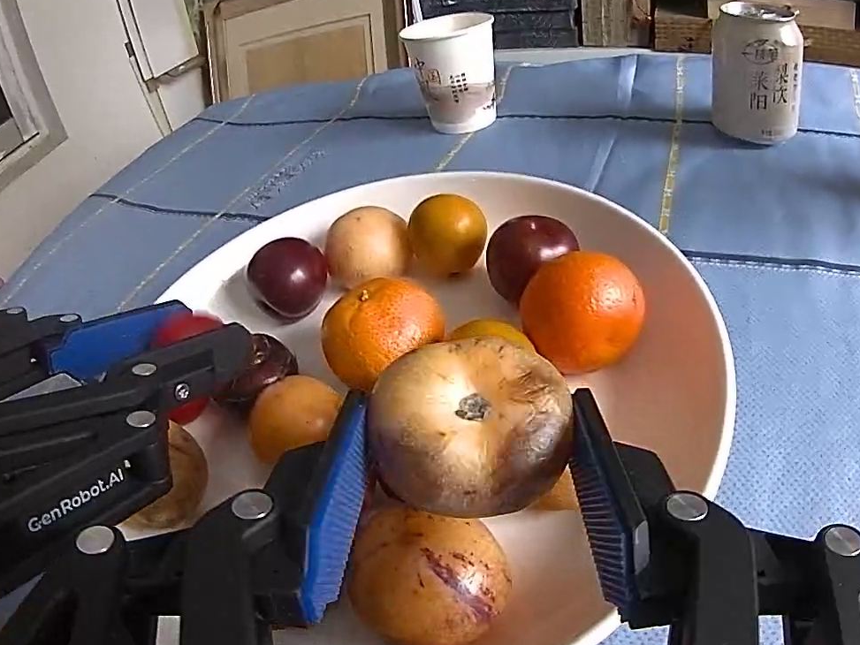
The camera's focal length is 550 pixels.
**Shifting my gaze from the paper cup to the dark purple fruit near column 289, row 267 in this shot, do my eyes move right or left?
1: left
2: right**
1

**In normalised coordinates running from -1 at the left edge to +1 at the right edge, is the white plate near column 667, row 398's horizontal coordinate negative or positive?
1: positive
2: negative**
1

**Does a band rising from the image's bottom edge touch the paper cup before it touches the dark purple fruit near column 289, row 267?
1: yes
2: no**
2

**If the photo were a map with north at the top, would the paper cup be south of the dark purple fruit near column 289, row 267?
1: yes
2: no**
2

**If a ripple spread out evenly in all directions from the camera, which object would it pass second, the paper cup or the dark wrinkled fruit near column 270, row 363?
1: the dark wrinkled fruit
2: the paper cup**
2

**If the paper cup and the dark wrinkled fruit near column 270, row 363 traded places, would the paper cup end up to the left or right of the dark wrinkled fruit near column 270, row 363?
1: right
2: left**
2

